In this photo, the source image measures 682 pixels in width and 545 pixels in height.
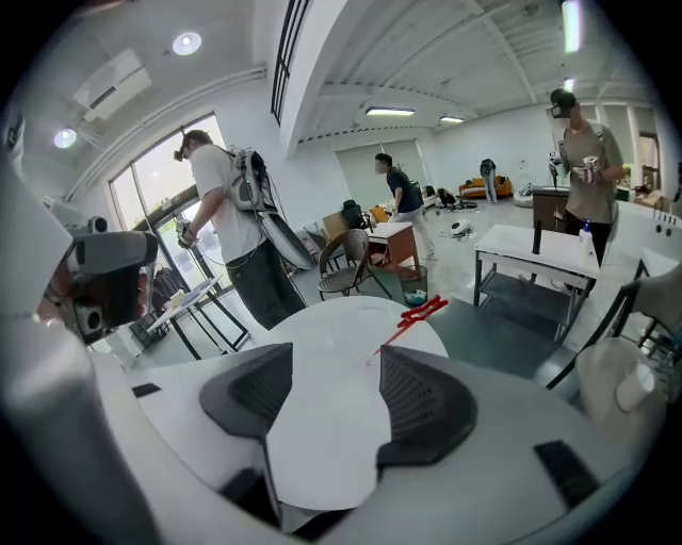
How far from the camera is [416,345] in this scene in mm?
293

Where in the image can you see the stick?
[416, 317]

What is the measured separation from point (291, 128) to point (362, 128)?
95.07 inches

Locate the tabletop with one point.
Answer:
[331, 426]

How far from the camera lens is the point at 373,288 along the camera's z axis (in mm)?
1697

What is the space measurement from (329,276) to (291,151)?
10.371 feet

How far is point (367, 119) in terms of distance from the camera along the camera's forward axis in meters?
3.006

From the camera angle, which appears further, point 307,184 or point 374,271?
point 307,184

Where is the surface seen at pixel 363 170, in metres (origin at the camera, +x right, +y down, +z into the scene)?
(0.708, -2.728, 4.092)

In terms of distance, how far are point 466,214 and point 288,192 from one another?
449.0 centimetres

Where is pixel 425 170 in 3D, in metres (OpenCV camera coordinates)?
(3.142, -3.503, 4.872)

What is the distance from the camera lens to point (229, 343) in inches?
51.39

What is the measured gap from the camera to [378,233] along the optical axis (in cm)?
176.3

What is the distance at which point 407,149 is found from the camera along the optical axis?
4.408 meters

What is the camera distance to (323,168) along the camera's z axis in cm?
365.1

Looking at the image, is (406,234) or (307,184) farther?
(307,184)

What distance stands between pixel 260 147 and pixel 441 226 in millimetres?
4564

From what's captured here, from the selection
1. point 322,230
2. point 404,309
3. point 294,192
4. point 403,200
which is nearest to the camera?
point 404,309

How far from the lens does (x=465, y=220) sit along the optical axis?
2.542 meters
